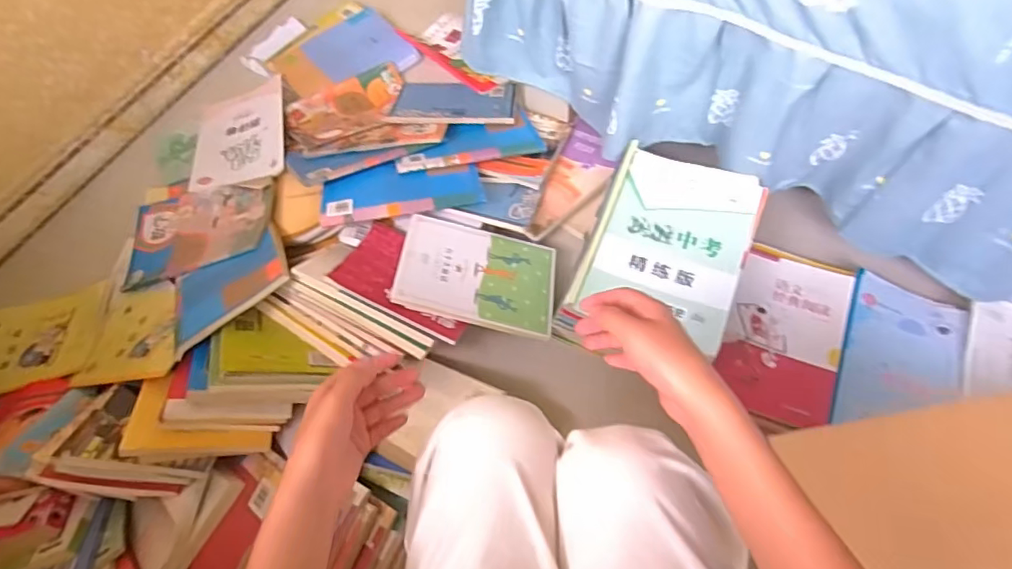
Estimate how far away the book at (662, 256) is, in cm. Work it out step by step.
Opposite edges: (635, 142), (573, 341)
Actual size ≈ 30.0 cm
Size in the image = √((635 - 573)² + (341 - 142)²) = 208 px
Focal length ≈ 550 px
Distance from the camera = focal length · actual size / size in the image = 550 · 30.0 / 208 = 79.3 cm
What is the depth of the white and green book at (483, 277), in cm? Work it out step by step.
Opposite edges: (398, 259), (553, 298)
Actual size ≈ 24.2 cm
Size in the image = √((553 - 398)² + (298 - 259)²) = 160 px
Distance from the camera = focal length · actual size / size in the image = 550 · 24.2 / 160 = 83.2 cm
